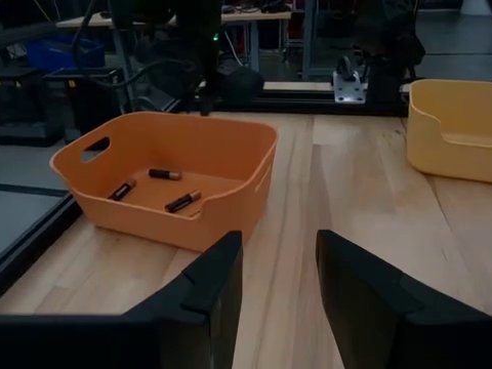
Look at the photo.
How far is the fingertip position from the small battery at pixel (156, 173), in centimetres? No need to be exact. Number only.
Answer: 33
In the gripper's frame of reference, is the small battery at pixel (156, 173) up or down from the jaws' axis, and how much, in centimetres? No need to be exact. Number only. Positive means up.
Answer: -7
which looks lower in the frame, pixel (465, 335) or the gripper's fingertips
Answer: Pixel (465, 335).
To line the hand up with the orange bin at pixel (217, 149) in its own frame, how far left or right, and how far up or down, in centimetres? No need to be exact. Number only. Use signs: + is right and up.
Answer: -4, -3
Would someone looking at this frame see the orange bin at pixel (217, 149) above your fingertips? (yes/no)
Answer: Yes.
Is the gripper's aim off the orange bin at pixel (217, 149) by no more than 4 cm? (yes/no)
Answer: No.
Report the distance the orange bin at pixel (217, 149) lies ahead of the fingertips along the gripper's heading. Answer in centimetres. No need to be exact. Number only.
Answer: 28
